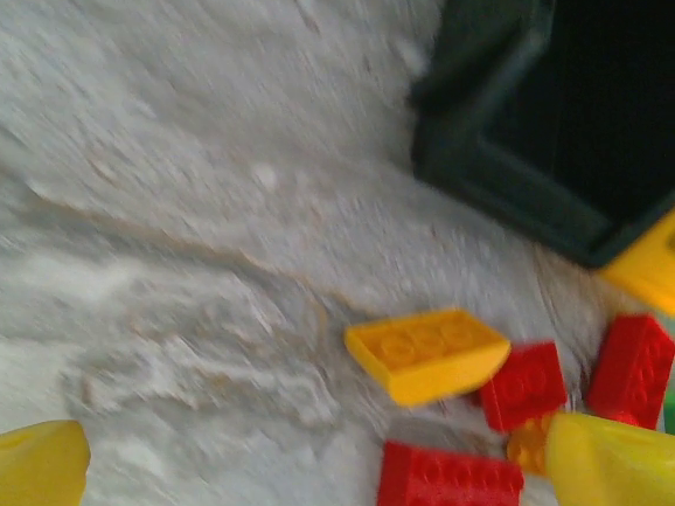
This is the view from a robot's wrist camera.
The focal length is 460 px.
[request] After a quarter turn to the left, which edge would the long red brick at pixel x=450, y=490 be closer to, the bottom or top?
[reply] Top
[request] Where, right or left, would the black bin at pixel x=558, y=118 be in a top-bottom flipped copy of the picture?
[reply] Right
